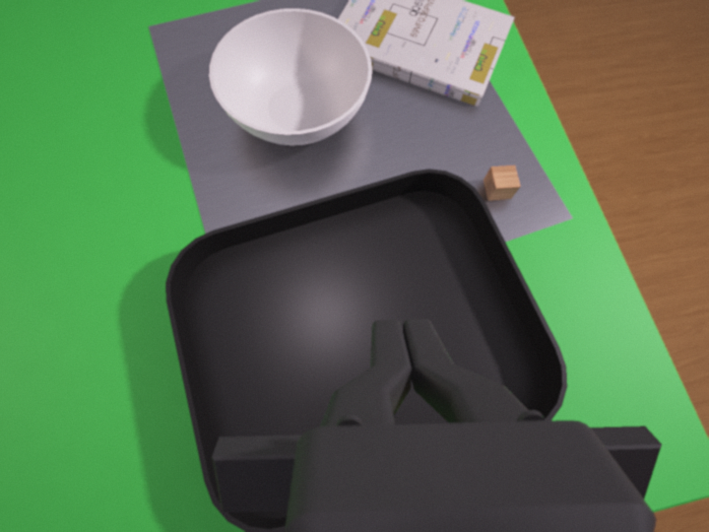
Question: How far away from the viewer does the block at (501, 182) sit in cm?
Answer: 39.2 centimetres.

Question: So how far away from us is the bowl at (290, 75) in this picture in cm?
Answer: 45.2 centimetres.

Question: Not the pixel distance, the real one: how far is the bowl at (290, 75) from the block at (501, 182) in cm?
Answer: 24.6 centimetres.

Question: From the viewpoint of this shot, is the tray at (320, 300) under 24 centimetres away?
Answer: Nope.

